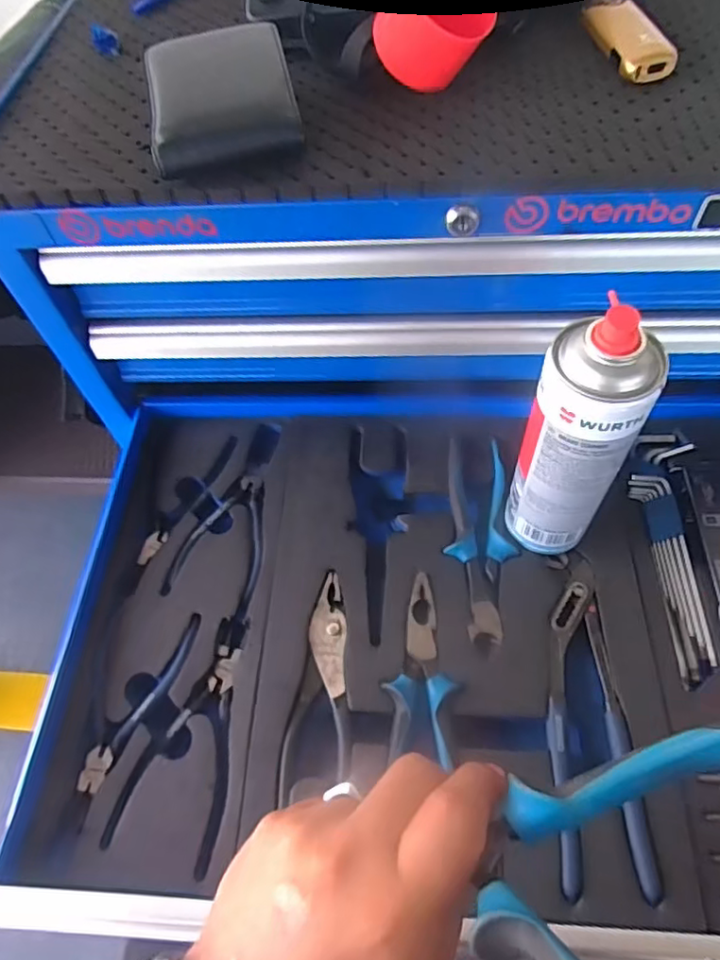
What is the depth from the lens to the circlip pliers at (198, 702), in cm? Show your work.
Edges: (240, 624), (103, 849)
Physical size parallel to the image plane ≈ 19.2 cm
Size in the image = sqrt((240 - 103)^2 + (849 - 624)^2) = 263 px
Focal length ≈ 590 px
Depth = focal length * physical size / size in the image = 590 * 19.2 / 263 = 43.1 cm
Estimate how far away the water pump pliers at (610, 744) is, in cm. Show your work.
Edges: (575, 559), (657, 905)
Physical size parallel to the image plane ≈ 25.2 cm
Size in the image = sqrt((657 - 575)^2 + (905 - 559)^2) = 356 px
Depth = focal length * physical size / size in the image = 590 * 25.2 / 356 = 41.8 cm
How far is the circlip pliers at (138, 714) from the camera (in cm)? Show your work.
Edges: (193, 614), (78, 795)
Physical size parallel to the image plane ≈ 16.2 cm
Size in the image = sqrt((193 - 78)^2 + (795 - 614)^2) = 214 px
Depth = focal length * physical size / size in the image = 590 * 16.2 / 214 = 44.7 cm
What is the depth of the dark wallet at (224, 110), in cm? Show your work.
Edges: (150, 116), (292, 82)
Physical size parallel to the image plane ≈ 9.0 cm
Size in the image = sqrt((292 - 150)^2 + (116 - 82)^2) = 146 px
Depth = focal length * physical size / size in the image = 590 * 9.0 / 146 = 36.4 cm
